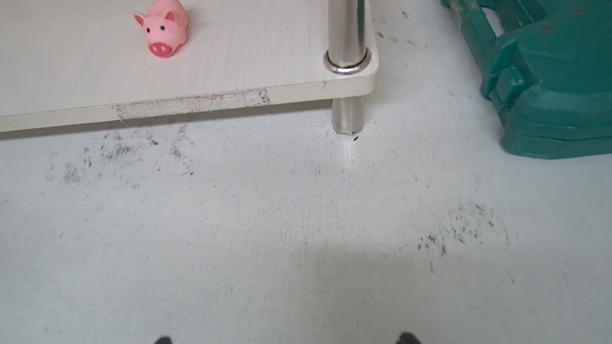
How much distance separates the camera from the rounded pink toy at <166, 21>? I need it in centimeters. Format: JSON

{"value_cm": 26.4}

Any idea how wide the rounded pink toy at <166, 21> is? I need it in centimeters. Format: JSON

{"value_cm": 3.7}

